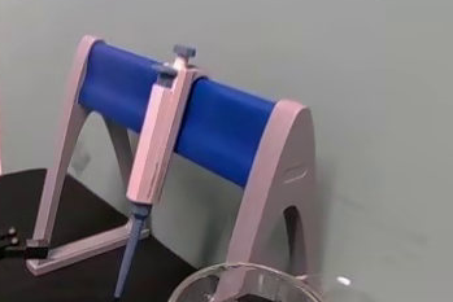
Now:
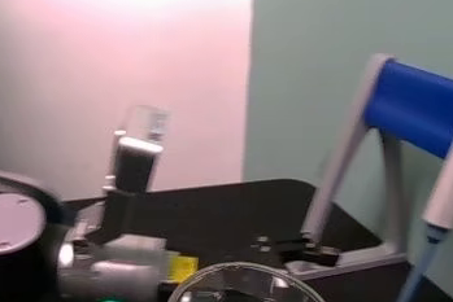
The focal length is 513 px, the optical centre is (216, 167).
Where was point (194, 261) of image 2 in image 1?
out of view
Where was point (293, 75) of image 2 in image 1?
[35, 60]
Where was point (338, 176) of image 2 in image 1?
[63, 163]
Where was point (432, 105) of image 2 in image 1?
[132, 85]
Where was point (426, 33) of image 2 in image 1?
[140, 13]
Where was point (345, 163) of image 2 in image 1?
[68, 149]
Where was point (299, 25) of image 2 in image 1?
[32, 6]
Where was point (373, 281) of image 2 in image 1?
[116, 262]
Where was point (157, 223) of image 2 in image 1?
out of view
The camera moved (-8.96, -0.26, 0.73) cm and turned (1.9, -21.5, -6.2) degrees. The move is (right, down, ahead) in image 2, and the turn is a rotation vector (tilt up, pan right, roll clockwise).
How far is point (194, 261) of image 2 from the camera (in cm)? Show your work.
Match in image 1: out of view, so can't triangulate
Depth: about 40.8 cm
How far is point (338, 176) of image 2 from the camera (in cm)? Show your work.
Match in image 1: (63, 163)
Lens distortion: small
Without the rotation = (63, 163) rotated by (-1.9, 21.5, 6.2) degrees = (260, 174)
Shift in x = 260 - 338 = -78 px
Pixels from centre = 260 - 216 = 44 px
Depth = (focal length * move right - pixels from centre * move ahead) / shift = (513 * (-8.96) - 44 * 0.73) / (-78) = (-4596.48 - 32.12) / (-78) = -4628.6 / (-78) = 59.3 cm
